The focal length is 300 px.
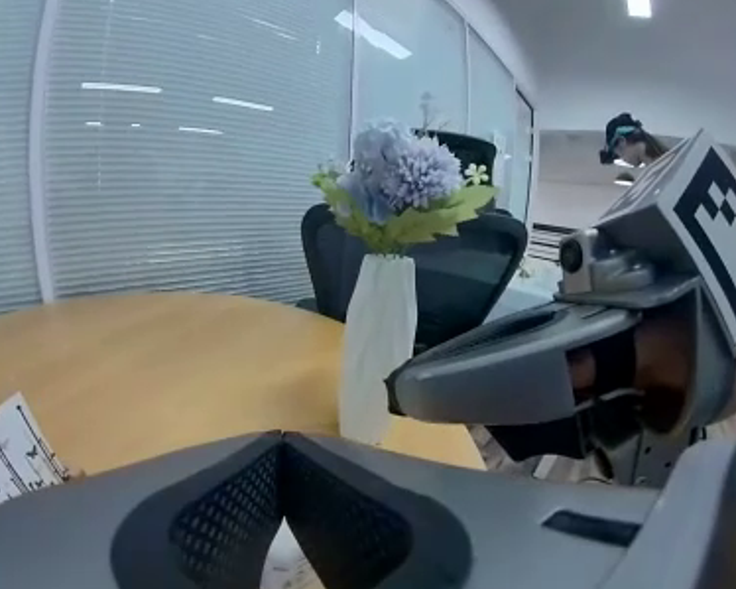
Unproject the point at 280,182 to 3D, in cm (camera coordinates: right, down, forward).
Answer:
(-30.9, -41.6, 100.8)

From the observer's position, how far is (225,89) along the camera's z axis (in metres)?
0.755

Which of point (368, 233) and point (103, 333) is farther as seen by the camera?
point (103, 333)

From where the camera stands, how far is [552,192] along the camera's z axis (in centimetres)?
367.5

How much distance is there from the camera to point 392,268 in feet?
0.885

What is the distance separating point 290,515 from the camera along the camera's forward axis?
0.314ft

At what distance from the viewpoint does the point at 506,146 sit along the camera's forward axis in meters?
2.669

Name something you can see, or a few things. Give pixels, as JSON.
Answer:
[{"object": "white container", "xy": [286, 562]}]

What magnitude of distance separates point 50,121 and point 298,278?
1.012 metres

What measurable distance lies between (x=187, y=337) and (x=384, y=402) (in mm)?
416

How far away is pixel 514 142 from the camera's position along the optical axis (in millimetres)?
2854

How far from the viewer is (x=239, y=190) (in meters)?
0.898

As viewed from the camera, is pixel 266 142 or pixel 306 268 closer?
pixel 266 142

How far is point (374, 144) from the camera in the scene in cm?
19.8

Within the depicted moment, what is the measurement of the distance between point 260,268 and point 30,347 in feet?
2.569

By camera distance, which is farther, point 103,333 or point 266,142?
point 266,142

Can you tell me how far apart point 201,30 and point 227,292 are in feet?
2.950

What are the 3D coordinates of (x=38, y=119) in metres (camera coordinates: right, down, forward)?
(-0.803, -0.457, 0.380)
